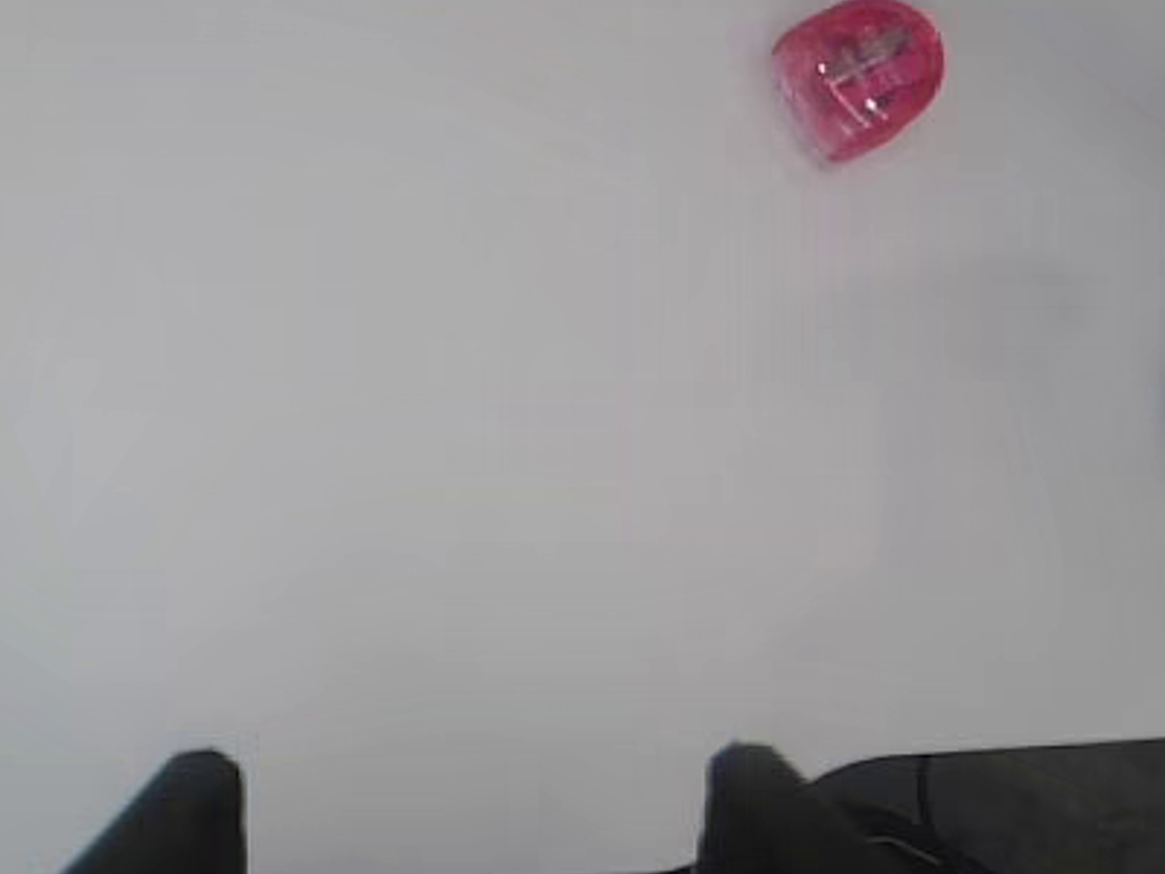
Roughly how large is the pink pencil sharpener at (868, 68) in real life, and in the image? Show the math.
Real size ≈ 4.2 cm
Opposite edges: (789, 109), (937, 34)
Size in pixels = √((937 − 789)² + (109 − 34)²) = 166 px
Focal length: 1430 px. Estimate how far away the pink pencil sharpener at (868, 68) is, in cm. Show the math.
Depth = focal length × real size / size in pixels = 1430 × 4.2 / 166 = 36.2 cm
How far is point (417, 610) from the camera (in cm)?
35.0
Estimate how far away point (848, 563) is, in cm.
36.7
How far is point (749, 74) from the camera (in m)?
0.383
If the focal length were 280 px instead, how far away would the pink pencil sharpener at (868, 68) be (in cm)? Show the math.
Depth = focal length × real size / size in pixels = 280 × 4.2 / 166 = 7.1 cm
